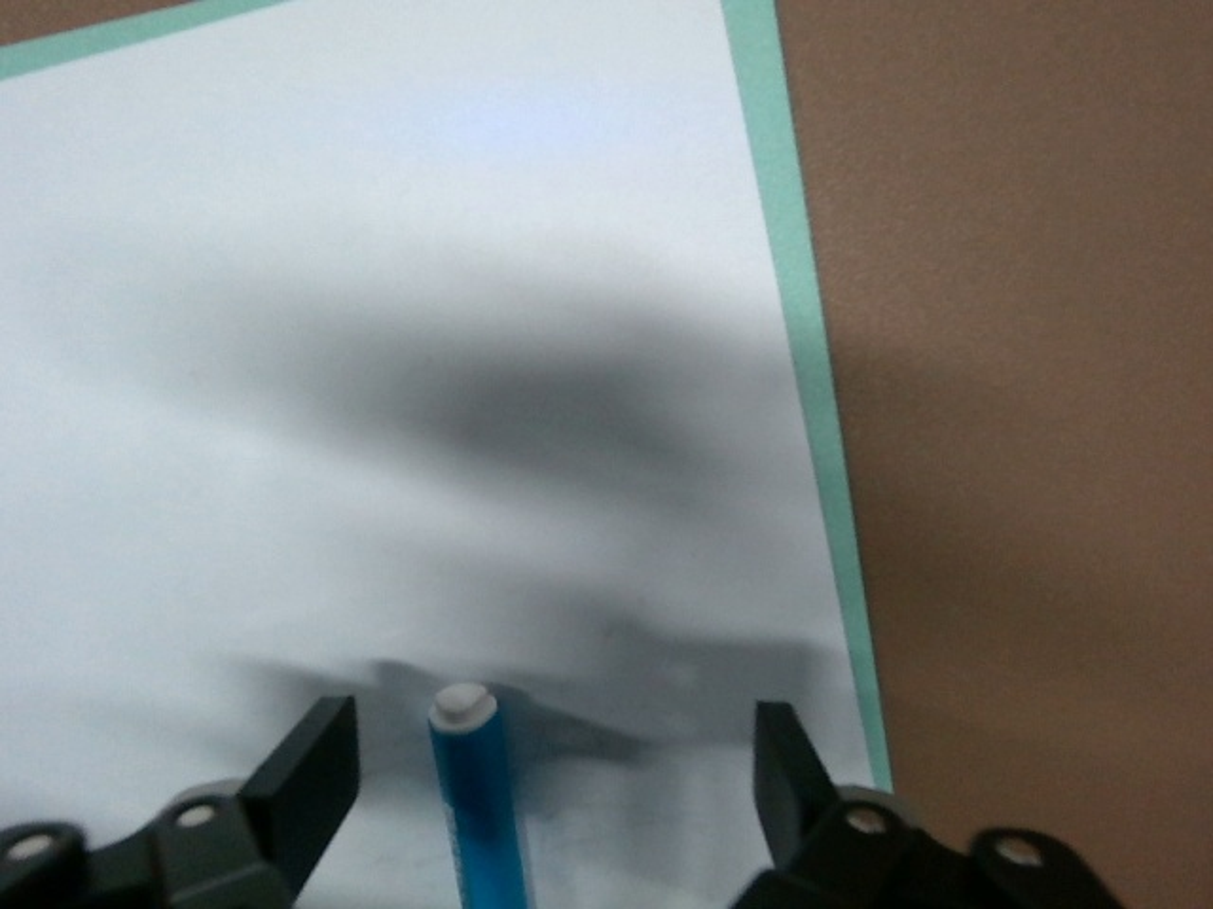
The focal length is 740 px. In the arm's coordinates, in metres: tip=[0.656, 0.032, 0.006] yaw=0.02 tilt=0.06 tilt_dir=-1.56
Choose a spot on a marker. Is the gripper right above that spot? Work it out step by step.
Marker: pixel (474, 813)
Where the gripper would land: (564, 710)
Gap right in the image ≈ -0.020 m
Gap up in the image ≈ -0.019 m
Image right, in the arm's axes = (cos(yaw), sin(yaw)) = (cos(0.02), sin(0.02)) = (1.000, 0.020)
Image up, in the arm's axes = (-sin(yaw), cos(yaw)) = (-0.020, 1.000)
Move = gap right × image right + gap up × image up = -0.020 × (1.000, 0.020) + (-0.019) × (-0.020, 1.000) = (-0.020, -0.019) m
Goal = tip + move = (0.656, 0.032) + (-0.020, -0.019) = (0.636, 0.013) m
Length of the move = √((-0.020)² + (-0.019)²) = 0.028 m
Lined up (within 0.02 m)? 0.028 ≥ 0.02, so no
